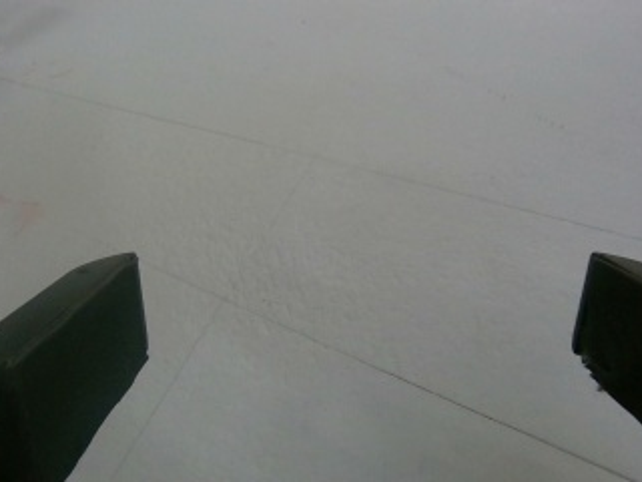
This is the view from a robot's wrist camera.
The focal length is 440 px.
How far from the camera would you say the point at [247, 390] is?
Approx. 0.183 m.
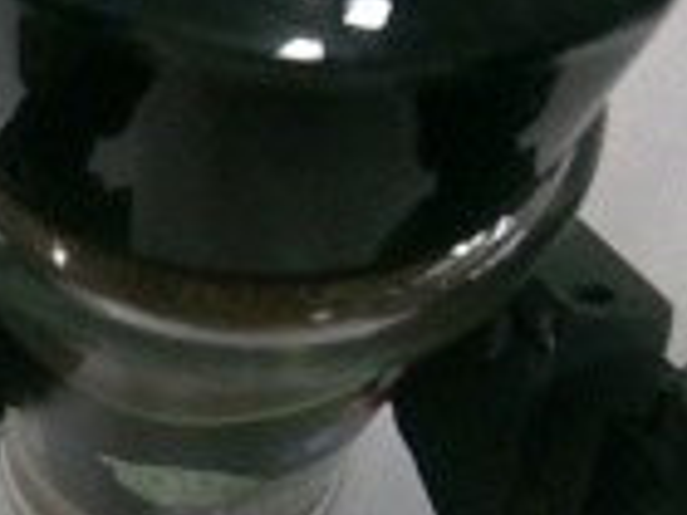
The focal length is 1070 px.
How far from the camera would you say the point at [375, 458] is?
Approx. 0.135 m.
